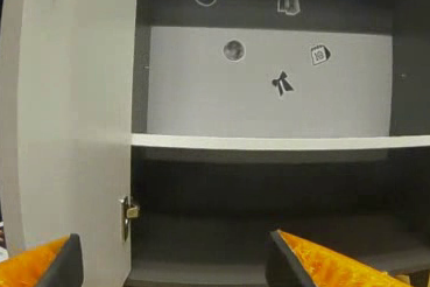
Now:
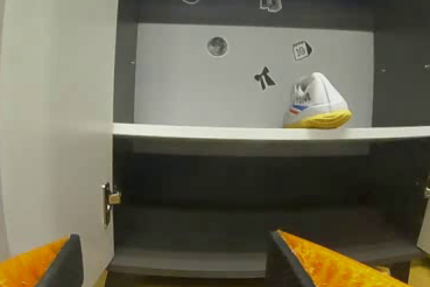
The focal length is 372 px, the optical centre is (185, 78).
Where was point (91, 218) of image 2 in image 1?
[109, 232]
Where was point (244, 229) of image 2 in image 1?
[259, 239]
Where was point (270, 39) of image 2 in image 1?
[288, 43]
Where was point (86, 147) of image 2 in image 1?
[105, 158]
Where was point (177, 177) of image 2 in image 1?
[193, 186]
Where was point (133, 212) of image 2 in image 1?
[146, 222]
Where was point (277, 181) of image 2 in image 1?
[295, 189]
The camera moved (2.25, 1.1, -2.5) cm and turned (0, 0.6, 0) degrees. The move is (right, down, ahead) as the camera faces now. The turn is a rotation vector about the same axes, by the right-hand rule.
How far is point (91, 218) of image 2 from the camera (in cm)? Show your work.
Match in image 1: (109, 232)
Lens distortion: too large to triangulate
Depth by eye ~ 37.7 cm
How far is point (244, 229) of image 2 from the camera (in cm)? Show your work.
Match in image 1: (259, 239)
Lens distortion: too large to triangulate
Depth by eye ~ 55.1 cm
